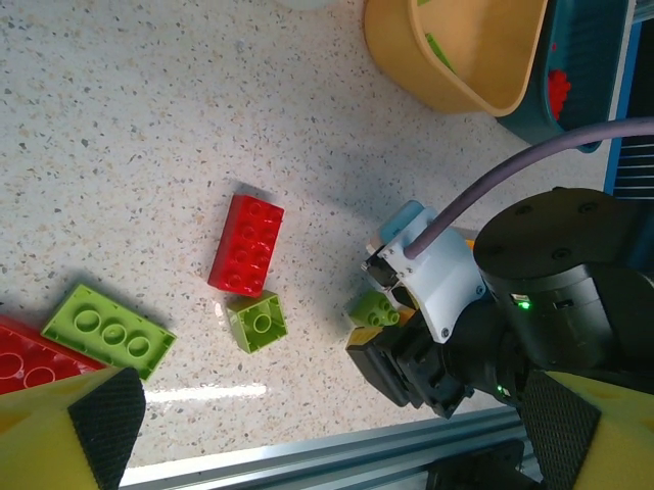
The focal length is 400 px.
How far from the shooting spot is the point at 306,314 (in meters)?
0.317

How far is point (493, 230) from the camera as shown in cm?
18.0

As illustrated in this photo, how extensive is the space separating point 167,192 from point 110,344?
0.311 feet

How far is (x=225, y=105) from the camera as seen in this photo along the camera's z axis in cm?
26.2

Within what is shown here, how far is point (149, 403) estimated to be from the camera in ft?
0.824

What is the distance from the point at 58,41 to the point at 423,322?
26.1cm

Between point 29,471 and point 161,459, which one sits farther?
point 161,459

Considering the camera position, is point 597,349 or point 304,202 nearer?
point 597,349

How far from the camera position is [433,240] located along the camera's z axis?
221mm

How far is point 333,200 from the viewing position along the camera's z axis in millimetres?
323

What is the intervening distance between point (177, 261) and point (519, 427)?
21.05 inches

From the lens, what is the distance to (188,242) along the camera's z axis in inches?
10.10

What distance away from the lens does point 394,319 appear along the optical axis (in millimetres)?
350

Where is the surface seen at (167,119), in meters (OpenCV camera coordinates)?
(-0.098, -0.076, 0.242)

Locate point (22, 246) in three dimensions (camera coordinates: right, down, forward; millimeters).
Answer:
(-159, 1, 205)

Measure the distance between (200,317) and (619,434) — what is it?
24.2cm

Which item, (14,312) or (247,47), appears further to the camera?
(247,47)

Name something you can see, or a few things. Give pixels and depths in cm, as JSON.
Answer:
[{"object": "red lego", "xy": [246, 244], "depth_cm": 26.0}]
